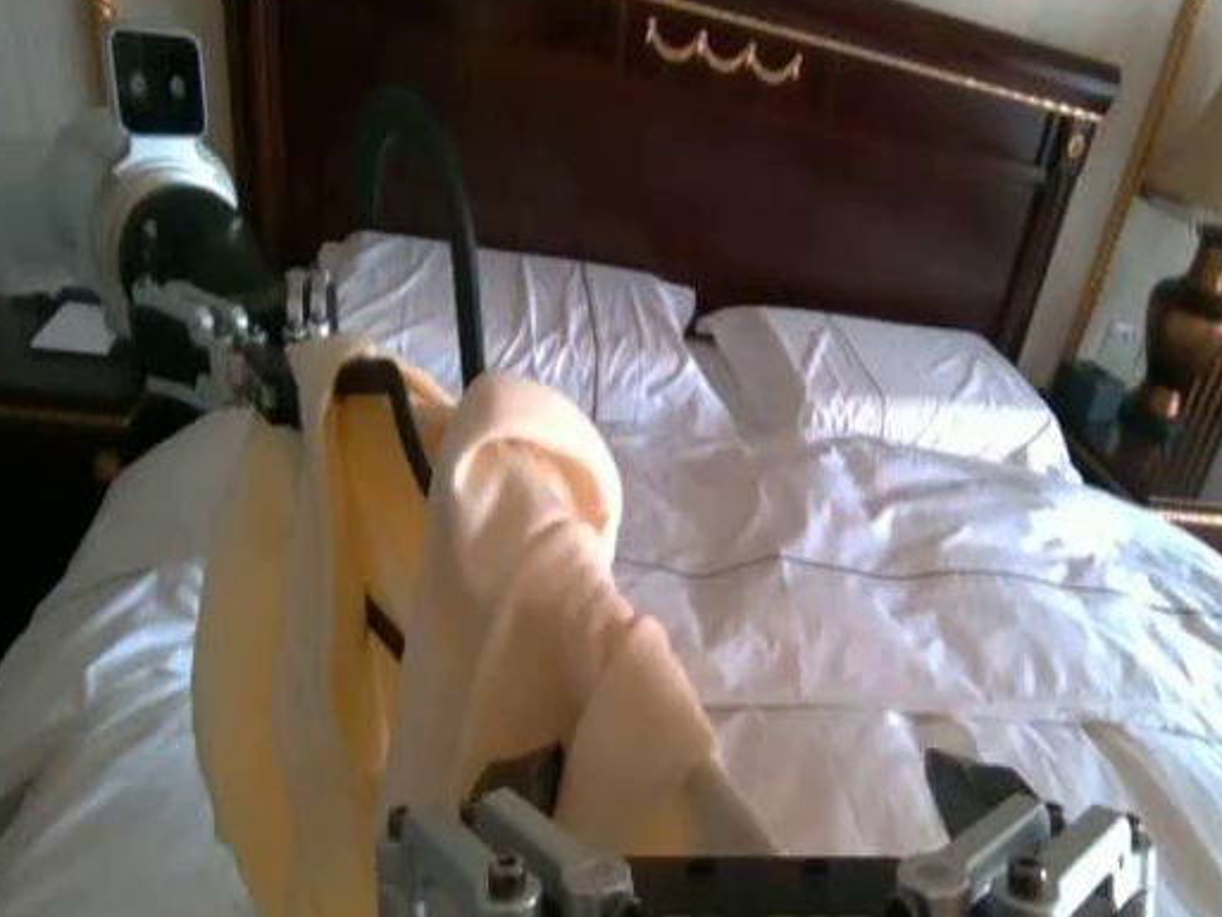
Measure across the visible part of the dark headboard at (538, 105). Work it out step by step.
Real size ≈ 188.6 cm
Opposite edges: (231, 67), (1075, 172)
Apparent size = √((1075 − 231)² + (172 − 67)²) = 851 px
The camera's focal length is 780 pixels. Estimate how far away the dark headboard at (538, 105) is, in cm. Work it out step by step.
Depth = focal length × real size ÷ apparent size = 780 × 188.6 ÷ 851 = 172.9 cm
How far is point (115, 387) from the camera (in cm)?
119.5
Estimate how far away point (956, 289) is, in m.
2.007
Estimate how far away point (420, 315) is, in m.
1.392
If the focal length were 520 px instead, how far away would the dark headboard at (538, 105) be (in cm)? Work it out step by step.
Depth = focal length × real size ÷ apparent size = 520 × 188.6 ÷ 851 = 115.2 cm
